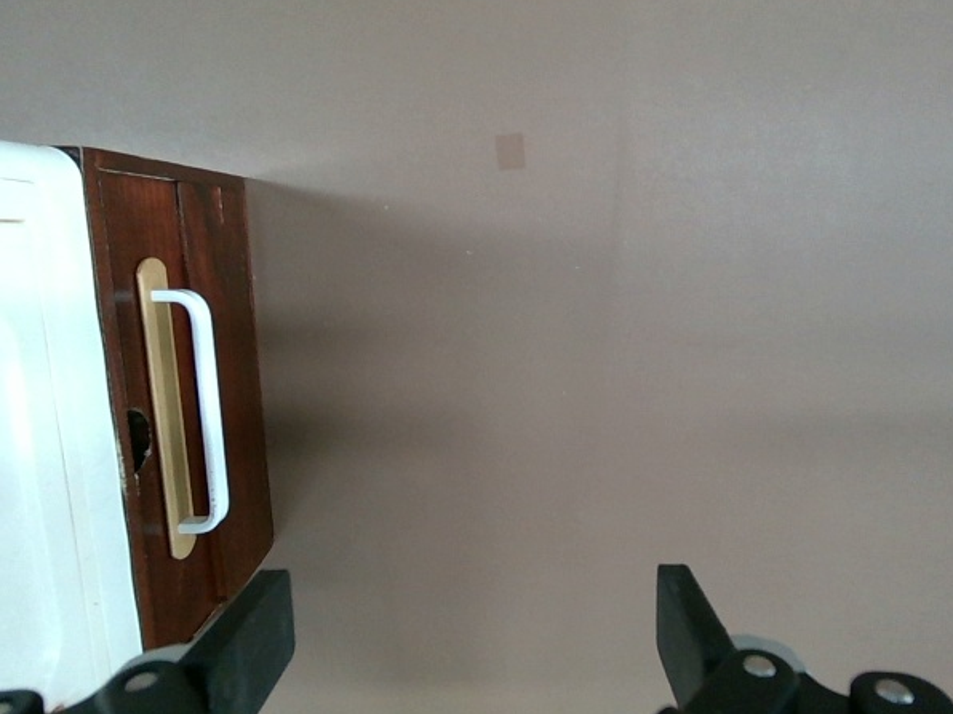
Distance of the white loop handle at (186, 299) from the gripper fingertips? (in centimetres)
About 32.2 centimetres.
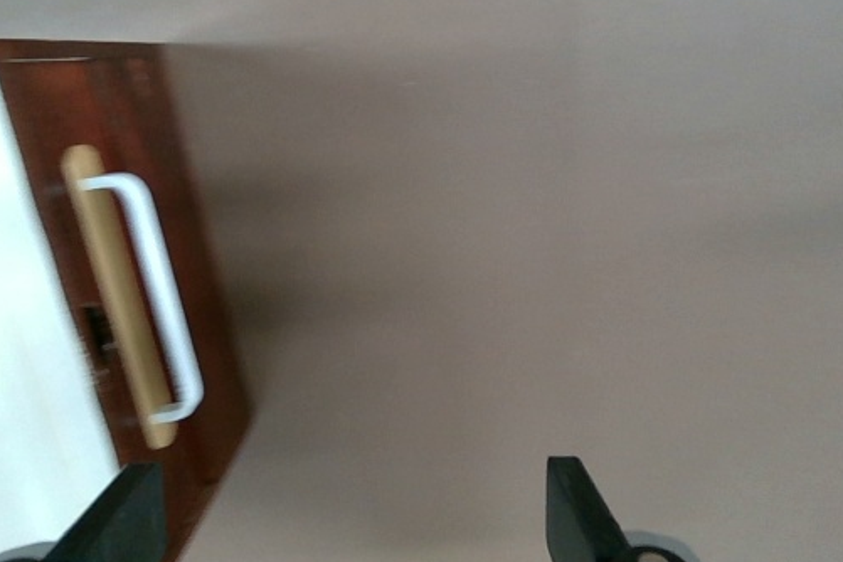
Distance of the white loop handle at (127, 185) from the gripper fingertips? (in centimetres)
About 29.2 centimetres.
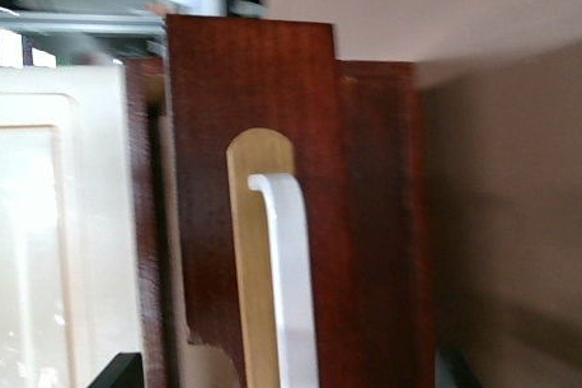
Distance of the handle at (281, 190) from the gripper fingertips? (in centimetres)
About 5.0 centimetres.
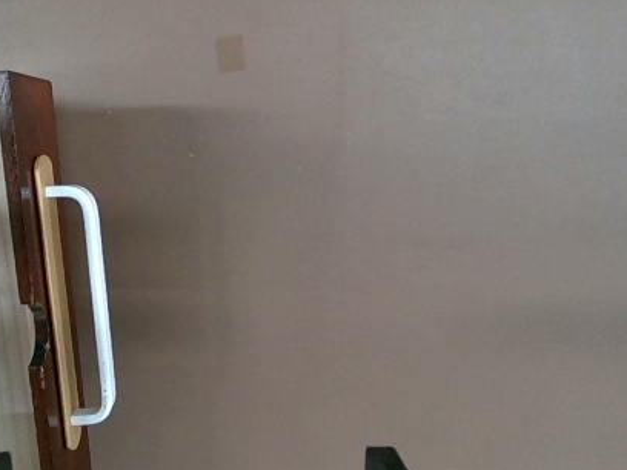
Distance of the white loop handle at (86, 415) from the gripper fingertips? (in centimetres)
About 28.1 centimetres.
